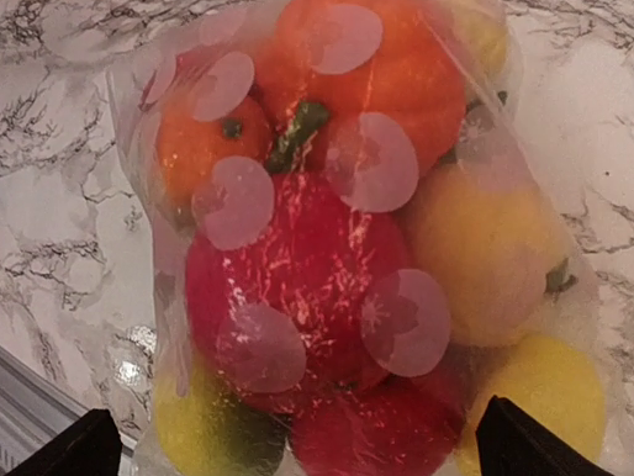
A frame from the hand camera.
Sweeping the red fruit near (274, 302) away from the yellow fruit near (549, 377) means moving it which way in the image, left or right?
left
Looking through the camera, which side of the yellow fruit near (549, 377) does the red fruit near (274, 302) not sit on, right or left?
right
